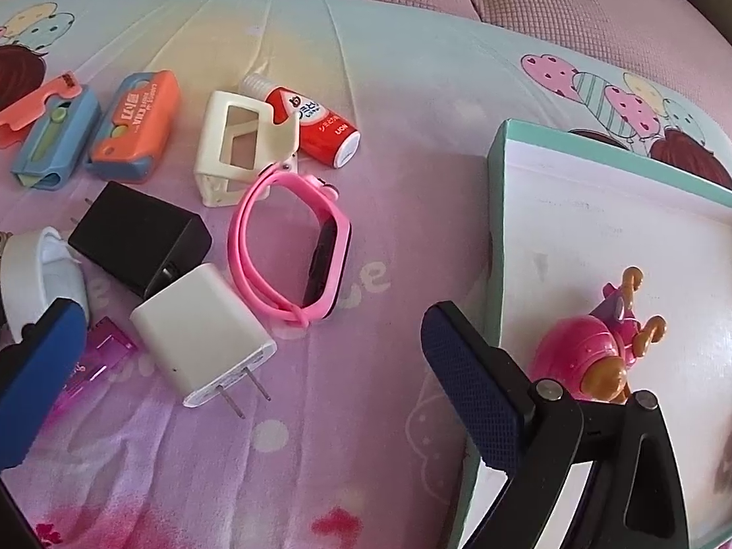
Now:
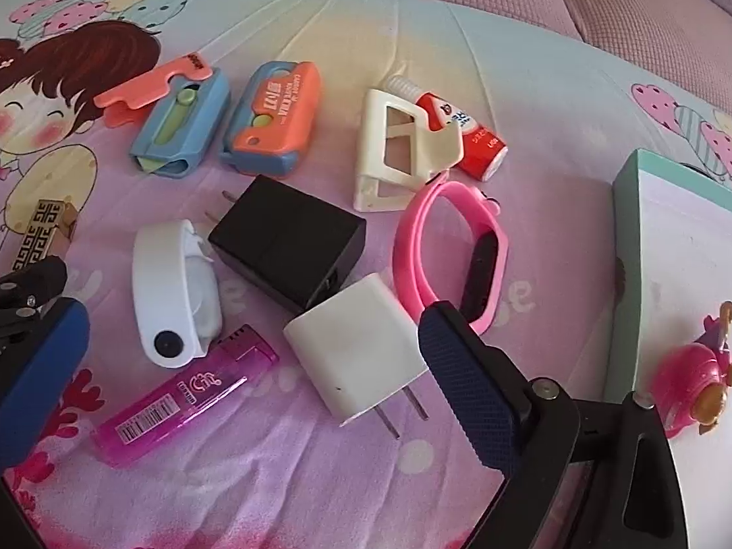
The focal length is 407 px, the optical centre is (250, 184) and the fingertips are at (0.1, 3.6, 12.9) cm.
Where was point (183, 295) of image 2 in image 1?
[40, 295]
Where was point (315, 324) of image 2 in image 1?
[153, 312]
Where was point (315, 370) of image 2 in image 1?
[156, 353]
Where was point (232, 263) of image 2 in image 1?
[91, 263]
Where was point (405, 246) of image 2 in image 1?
[233, 237]
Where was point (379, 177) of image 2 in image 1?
[214, 174]
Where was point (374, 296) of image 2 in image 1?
[205, 283]
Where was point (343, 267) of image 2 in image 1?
[183, 259]
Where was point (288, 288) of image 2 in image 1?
[132, 281]
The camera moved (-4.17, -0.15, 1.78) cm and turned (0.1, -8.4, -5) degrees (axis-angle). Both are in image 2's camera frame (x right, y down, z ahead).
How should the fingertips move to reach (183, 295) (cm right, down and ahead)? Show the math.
Match in image 1: (40, 295)
Lens distortion: too large to triangulate
Estimated depth ≈ 12.4 cm
Right of the camera = (x - centre x) · depth / focal length = (183 - 250) · 12.4 / 407 = -2.0 cm
Down from the camera = (y - centre y) · depth / focal length = (295 - 184) · 12.4 / 407 = 3.4 cm
From the fingertips = (right, down, depth) - fingertips = (-2.0, 3.4, 12.4) - (0.1, 3.6, 12.9) = (-2.1, -0.2, -0.5) cm
Would the fingertips close on that exact spot? maybe
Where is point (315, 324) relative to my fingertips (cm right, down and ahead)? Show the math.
Match in image 1: (153, 312)
Lens distortion: too large to triangulate
Estimated depth ≈ 13.2 cm
Right of the camera ≈ 2.2 cm
Down from the camera ≈ 4.8 cm
From the fingertips = (right, down, depth) - fingertips = (2.2, 4.8, 13.2) - (0.1, 3.6, 12.9) = (2.1, 1.2, 0.3) cm
Would the fingertips close on that exact spot? maybe
